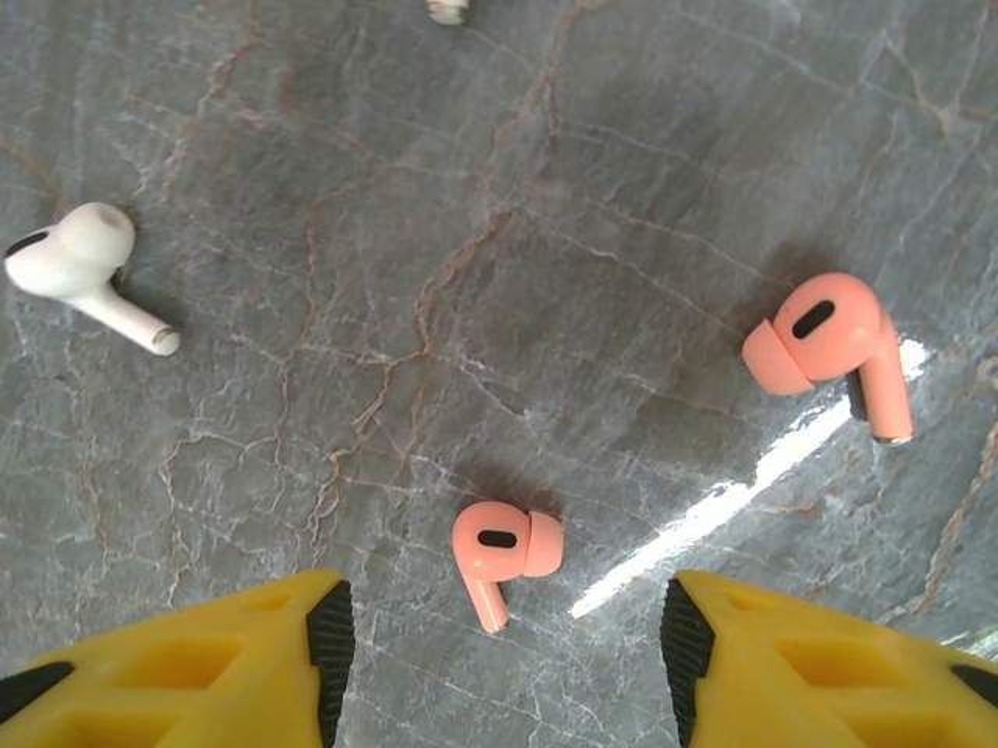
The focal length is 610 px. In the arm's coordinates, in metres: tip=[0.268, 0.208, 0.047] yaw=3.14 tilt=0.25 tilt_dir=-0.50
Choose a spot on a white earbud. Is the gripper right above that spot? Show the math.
White earbud: pixel (78, 265)
Where the gripper would land: (537, 504)
Gap right in the image ≈ -0.086 m
Gap up in the image ≈ 0.045 m
Image right, in the arm's axes = (cos(yaw), sin(yaw)) = (cos(3.14), sin(3.14)) = (-1.000, 0.002)
Image up, in the arm's axes = (-sin(yaw), cos(yaw)) = (-0.002, -1.000)
Move = gap right × image right + gap up × image up = -0.086 × (-1.000, 0.002) + 0.045 × (-0.002, -1.000) = (0.086, -0.045) m
Goal = tip + move = (0.268, 0.208) + (0.086, -0.045) = (0.354, 0.163) m
Distance to move = √(0.086² + (-0.045)²) = 0.097 m
Lined up (within 0.02 m)? 0.097 ≥ 0.02, so no
